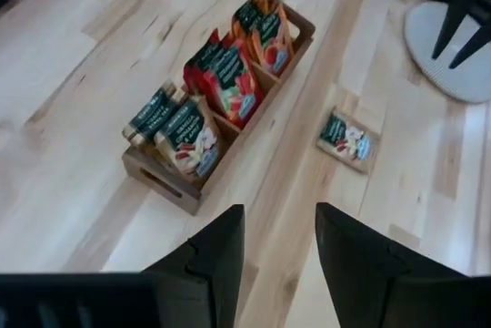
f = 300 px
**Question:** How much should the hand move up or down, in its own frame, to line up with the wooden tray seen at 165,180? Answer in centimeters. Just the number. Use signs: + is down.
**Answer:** 3.5

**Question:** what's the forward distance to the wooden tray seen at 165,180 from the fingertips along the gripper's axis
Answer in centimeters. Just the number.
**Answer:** 11.9

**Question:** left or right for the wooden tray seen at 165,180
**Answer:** left

